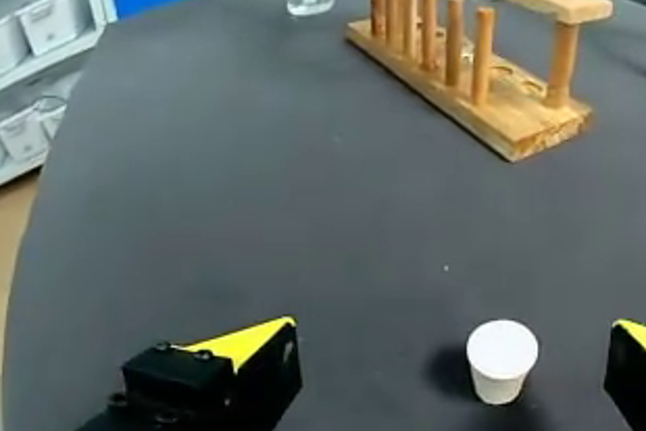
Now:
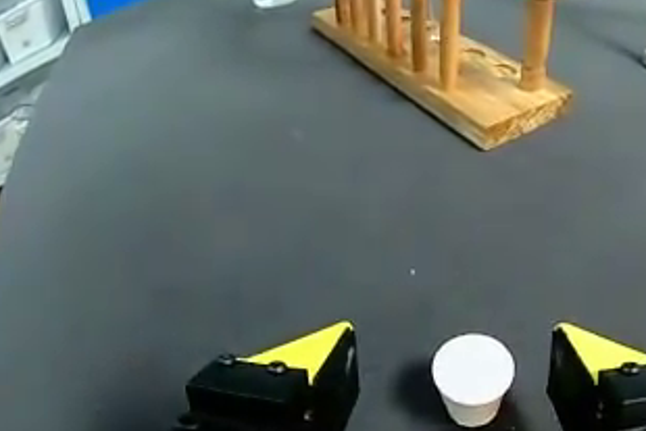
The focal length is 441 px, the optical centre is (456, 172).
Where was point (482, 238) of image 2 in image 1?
[508, 241]
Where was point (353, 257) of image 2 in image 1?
[391, 253]
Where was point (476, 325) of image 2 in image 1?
[504, 314]
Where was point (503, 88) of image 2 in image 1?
[529, 105]
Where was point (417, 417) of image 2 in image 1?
[449, 394]
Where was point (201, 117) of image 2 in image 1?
[241, 119]
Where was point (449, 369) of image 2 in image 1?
[481, 349]
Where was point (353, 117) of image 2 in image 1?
[388, 126]
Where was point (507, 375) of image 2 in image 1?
[531, 357]
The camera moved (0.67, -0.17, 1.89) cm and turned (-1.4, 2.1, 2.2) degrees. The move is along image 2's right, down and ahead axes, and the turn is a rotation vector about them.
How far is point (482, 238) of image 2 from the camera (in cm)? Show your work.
Match in image 1: (508, 241)
Lens distortion: small
Without the rotation = (508, 241) rotated by (1.4, -2.1, -2.2) degrees = (494, 228)
Disparity in x = 494 − 482 = 12 px
Pixels from centre = 494 − 456 = 38 px
Depth = (focal length × move right − pixels from centre × move ahead) ÷ disparity = (441 × 0.67 − 38 × 1.89) ÷ 12 = (295.47 − 71.82) ÷ 12 = 223.65 ÷ 12 = 18.6 cm
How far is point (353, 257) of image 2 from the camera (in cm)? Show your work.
Match in image 1: (391, 253)
Lens distortion: small
Without the rotation = (391, 253) rotated by (1.4, -2.1, -2.2) degrees = (378, 245)
Disparity in x = 378 − 353 = 25 px
Pixels from centre = 378 − 456 = -78 px
Depth = (focal length × move right − pixels from centre × move ahead) ÷ disparity = (441 × 0.67 − (-78) × 1.89) ÷ 25 = (295.47 − (-147.42)) ÷ 25 = 442.89 ÷ 25 = 17.7 cm
